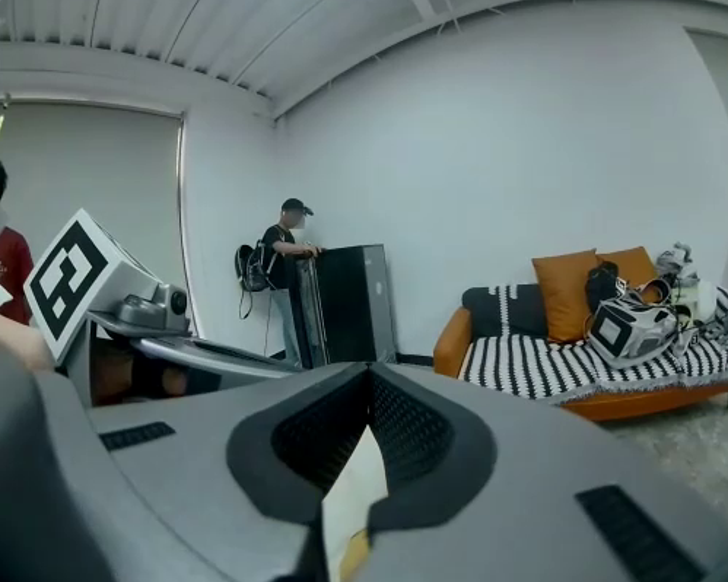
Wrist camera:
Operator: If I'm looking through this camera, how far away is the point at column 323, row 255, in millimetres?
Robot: The depth is 1413 millimetres.
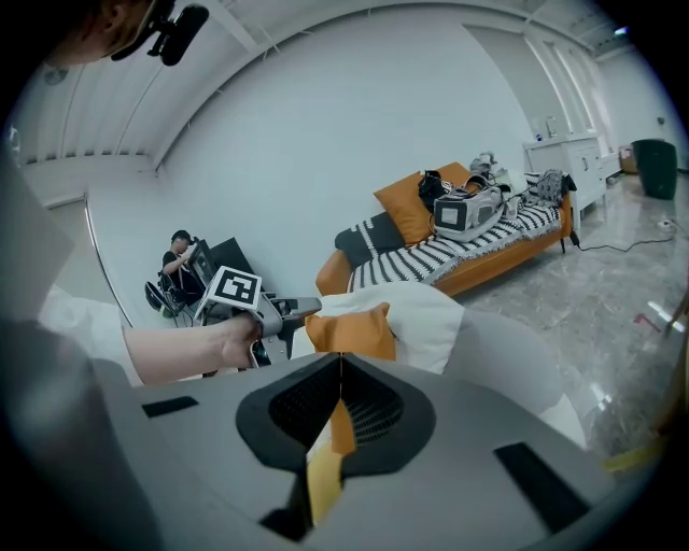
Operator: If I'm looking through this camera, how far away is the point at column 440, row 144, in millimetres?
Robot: The depth is 994 millimetres.
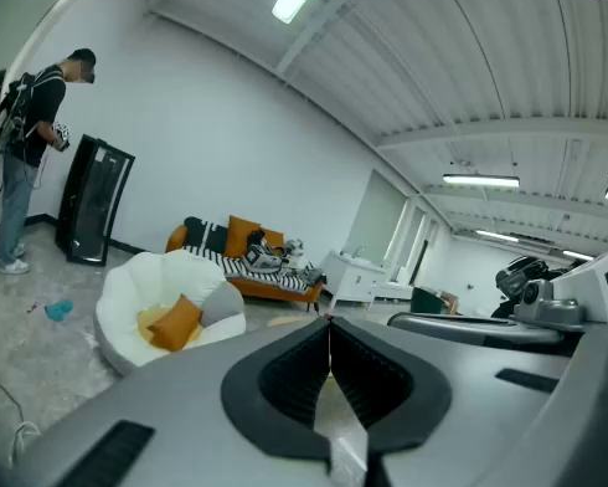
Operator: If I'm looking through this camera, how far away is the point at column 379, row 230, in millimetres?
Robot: The depth is 3650 millimetres.
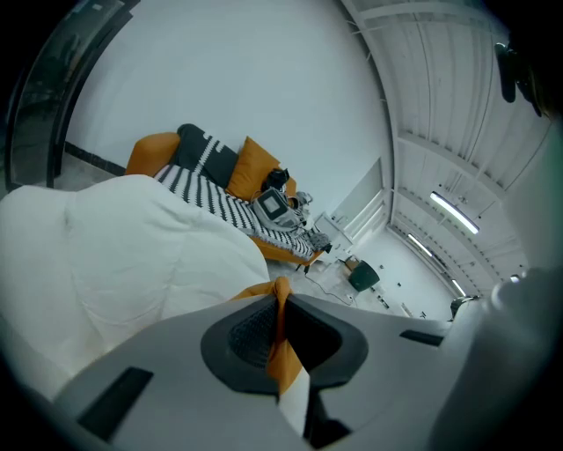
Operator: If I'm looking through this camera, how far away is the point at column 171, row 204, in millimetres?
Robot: The depth is 196 millimetres.
